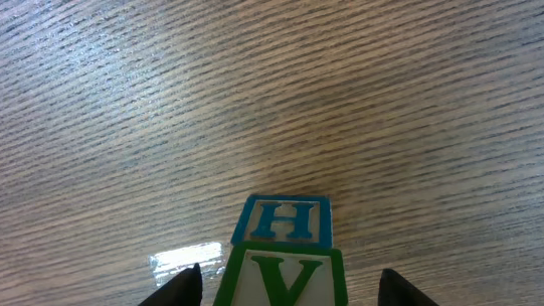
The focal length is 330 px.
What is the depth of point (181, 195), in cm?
12.2
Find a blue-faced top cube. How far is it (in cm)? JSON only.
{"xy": [283, 218], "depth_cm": 10.1}
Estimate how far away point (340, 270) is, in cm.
7.9
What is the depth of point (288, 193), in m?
0.119
